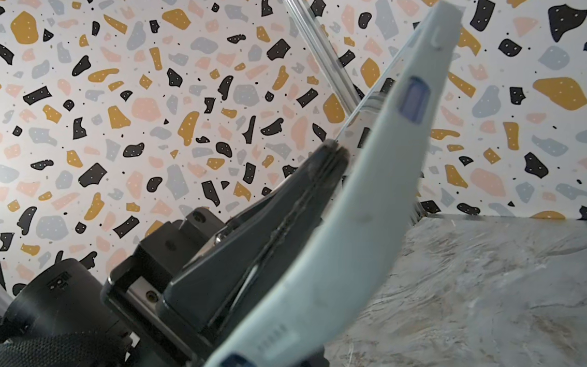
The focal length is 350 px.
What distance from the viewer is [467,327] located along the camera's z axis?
53.4cm

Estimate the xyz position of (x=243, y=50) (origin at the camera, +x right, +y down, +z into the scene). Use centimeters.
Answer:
(-12.2, -28.6, 80.3)

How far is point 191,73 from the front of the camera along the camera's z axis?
2.486 ft

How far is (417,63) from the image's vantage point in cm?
8.2

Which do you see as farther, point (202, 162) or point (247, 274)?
point (202, 162)

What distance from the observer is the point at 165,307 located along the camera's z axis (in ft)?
0.409

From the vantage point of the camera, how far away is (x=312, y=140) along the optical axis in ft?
2.812

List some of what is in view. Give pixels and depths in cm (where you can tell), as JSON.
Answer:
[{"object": "case", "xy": [372, 178]}, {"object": "port cutout", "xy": [232, 365], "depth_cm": 6.8}]

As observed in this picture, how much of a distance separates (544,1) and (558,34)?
1.74 inches

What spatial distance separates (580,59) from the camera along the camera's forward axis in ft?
1.764

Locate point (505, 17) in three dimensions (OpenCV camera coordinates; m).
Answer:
(0.285, -0.217, 0.568)

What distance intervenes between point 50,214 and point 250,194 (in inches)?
16.87

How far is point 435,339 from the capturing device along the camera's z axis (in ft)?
1.779

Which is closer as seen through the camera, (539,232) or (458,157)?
(539,232)

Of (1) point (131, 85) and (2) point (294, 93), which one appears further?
(2) point (294, 93)

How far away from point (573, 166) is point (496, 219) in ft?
0.491

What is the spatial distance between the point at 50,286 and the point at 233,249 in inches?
5.14

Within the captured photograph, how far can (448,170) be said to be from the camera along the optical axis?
799 millimetres
